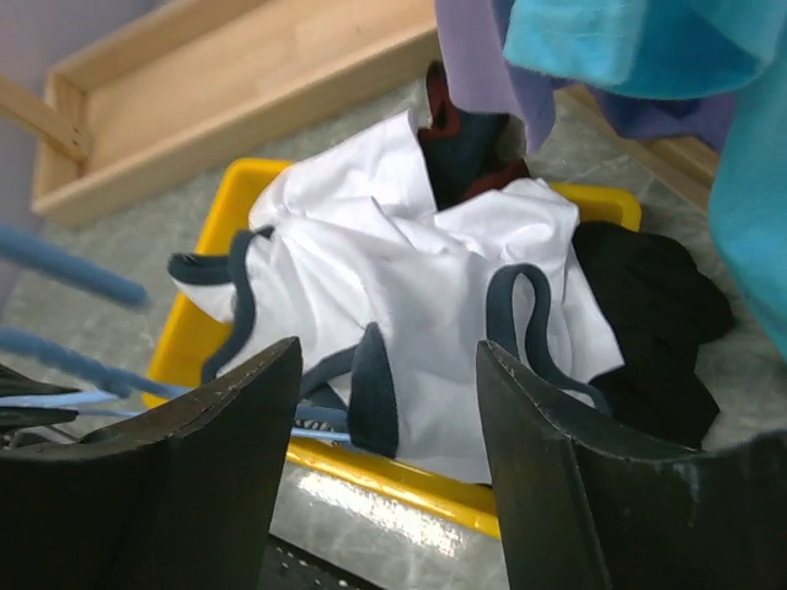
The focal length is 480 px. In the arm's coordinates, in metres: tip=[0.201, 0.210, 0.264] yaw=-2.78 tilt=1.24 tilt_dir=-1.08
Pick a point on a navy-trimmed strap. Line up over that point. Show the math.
Navy-trimmed strap: pixel (536, 338)
Spot straight below the gripper: (514, 420)
Error right in the image ~ 0.032 m
Error up in the image ~ 0.037 m
Image right, in the arm's axes = (cos(yaw), sin(yaw)) = (cos(-2.78), sin(-2.78)) = (-0.935, -0.354)
Image up, in the arm's axes = (-sin(yaw), cos(yaw)) = (0.354, -0.935)
Move = error right * image right + error up * image up = 0.032 * (-0.935, -0.354) + 0.037 * (0.354, -0.935) = (-0.017, -0.046) m
Target = tip + move = (0.201, 0.210) + (-0.017, -0.046) = (0.184, 0.164) m
Distance to move = sqrt((-0.017)**2 + (-0.046)**2) = 0.049 m
Lined up to begin with (within 0.02 m)? 0.049 >= 0.02, so no
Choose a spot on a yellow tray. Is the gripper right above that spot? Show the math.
Yellow tray: pixel (192, 337)
Spot straight below the gripper: (514, 420)
Error right in the image ~ -0.282 m
Error up in the image ~ 0.079 m
Image right, in the arm's axes = (cos(yaw), sin(yaw)) = (cos(-2.78), sin(-2.78)) = (-0.935, -0.354)
Image up, in the arm's axes = (-sin(yaw), cos(yaw)) = (0.354, -0.935)
Move = error right * image right + error up * image up = -0.282 * (-0.935, -0.354) + 0.079 * (0.354, -0.935) = (0.292, 0.026) m
Target = tip + move = (0.201, 0.210) + (0.292, 0.026) = (0.493, 0.236) m
Distance to move = sqrt(0.292**2 + 0.026**2) = 0.293 m
Lined up (within 0.02 m)? 0.293 >= 0.02, so no
